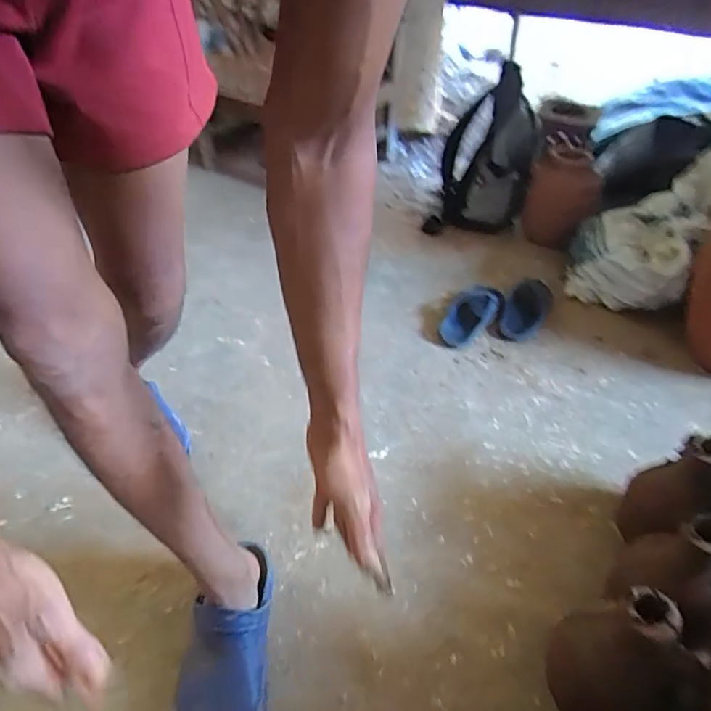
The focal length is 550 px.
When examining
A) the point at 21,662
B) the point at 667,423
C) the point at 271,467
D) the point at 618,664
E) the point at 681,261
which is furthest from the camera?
the point at 681,261

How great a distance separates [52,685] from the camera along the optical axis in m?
0.40

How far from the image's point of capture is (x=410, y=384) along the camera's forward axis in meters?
1.16

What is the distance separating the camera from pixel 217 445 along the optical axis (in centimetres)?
97.2

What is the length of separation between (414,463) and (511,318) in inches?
20.39

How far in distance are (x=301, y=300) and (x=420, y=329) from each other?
2.794ft

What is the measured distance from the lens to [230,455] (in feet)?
3.14

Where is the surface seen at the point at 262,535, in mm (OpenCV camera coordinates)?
(-145, 279, 847)

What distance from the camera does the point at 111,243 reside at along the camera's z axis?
1.855ft

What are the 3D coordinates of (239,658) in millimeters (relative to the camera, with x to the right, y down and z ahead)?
(-139, 361, 650)

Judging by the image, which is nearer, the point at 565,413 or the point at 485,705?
the point at 485,705

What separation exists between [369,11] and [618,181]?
148.4 cm

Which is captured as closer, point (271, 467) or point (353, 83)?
point (353, 83)

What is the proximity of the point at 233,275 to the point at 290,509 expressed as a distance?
0.64 meters

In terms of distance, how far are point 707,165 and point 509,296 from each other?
0.53 metres

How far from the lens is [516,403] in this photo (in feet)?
3.63

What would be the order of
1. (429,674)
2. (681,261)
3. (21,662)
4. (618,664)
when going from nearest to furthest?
(21,662) < (618,664) < (429,674) < (681,261)

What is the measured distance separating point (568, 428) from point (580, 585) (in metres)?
0.31

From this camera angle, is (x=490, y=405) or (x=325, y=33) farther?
(x=490, y=405)

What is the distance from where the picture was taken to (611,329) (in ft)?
4.19

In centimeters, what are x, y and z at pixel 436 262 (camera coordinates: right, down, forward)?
(22.5, -25.7, 151.8)

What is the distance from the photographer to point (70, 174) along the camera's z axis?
1.728 ft

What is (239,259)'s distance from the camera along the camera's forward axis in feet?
4.46
